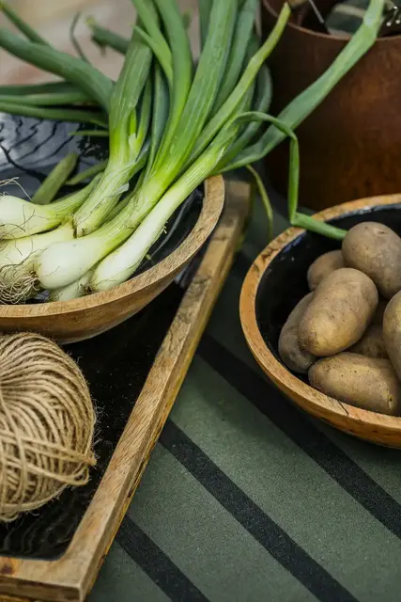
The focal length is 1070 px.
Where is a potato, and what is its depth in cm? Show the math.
Location: (338, 312)
Edge pixels: (310, 353), (364, 274)
Size in pixels = sqrt((364 - 310)**2 + (353 - 274)**2) = 96 px
True size ~ 8.0 cm
Distance from the camera = focal length * true size / size in pixels = 1070 * 8.0 / 96 = 89.2 cm
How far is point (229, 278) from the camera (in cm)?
109.7
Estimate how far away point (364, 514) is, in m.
0.880
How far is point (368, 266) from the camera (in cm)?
94.3
